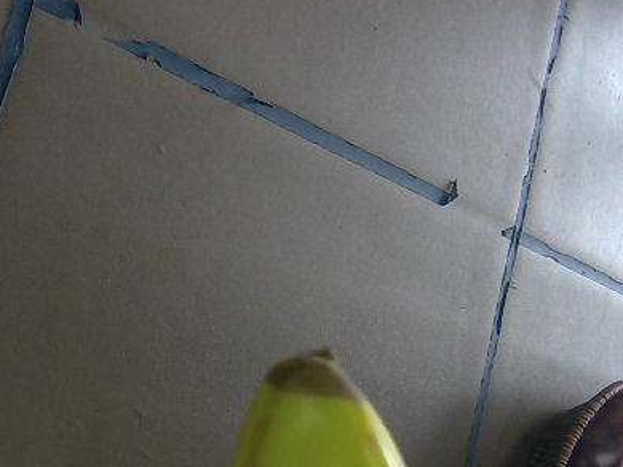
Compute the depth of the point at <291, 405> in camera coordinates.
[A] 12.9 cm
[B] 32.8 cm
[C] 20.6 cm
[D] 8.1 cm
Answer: [A]
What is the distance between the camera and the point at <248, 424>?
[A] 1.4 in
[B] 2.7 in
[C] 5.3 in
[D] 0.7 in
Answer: [C]
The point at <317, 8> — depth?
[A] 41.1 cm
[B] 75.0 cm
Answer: [A]
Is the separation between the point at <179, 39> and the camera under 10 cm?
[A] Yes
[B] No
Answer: [B]
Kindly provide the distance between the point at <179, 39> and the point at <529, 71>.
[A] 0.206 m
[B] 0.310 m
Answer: [B]
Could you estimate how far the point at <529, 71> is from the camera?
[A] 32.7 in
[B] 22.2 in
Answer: [B]
